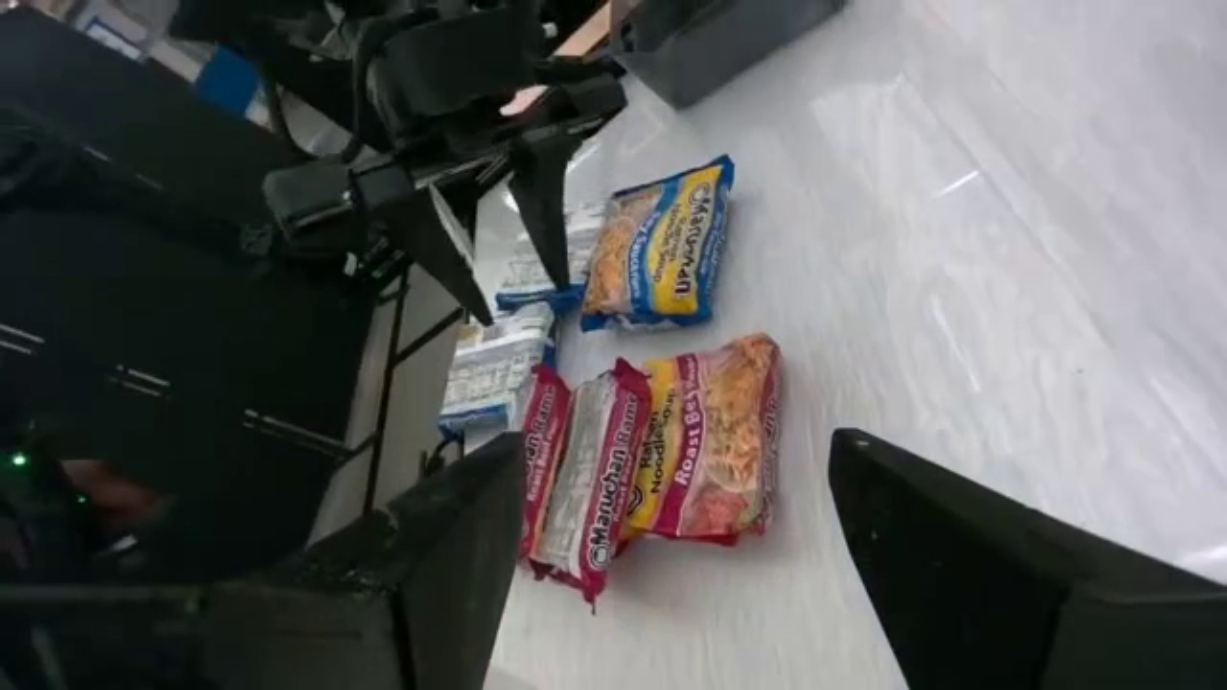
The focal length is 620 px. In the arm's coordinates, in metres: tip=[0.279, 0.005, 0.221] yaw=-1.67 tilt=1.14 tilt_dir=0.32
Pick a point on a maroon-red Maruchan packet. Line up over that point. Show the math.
Maroon-red Maruchan packet: pixel (610, 401)
Where the gripper would land: (1014, 640)
Error right in the picture ≈ -0.158 m
Error up in the picture ≈ 0.142 m
Picture right, in the arm's axes = (cos(yaw), sin(yaw)) = (cos(-1.67), sin(-1.67)) = (-0.099, -0.995)
Picture up, in the arm's axes = (-sin(yaw), cos(yaw)) = (0.995, -0.099)
Move = error right * picture right + error up * picture up = -0.158 * (-0.099, -0.995) + 0.142 * (0.995, -0.099) = (0.157, 0.143) m
New position = tip + move = (0.279, 0.005) + (0.157, 0.143) = (0.436, 0.148) m
Distance to move = sqrt(0.157^2 + 0.143^2) = 0.212 m
Already lined up (within 0.02 m)? 0.212 >= 0.02, so no
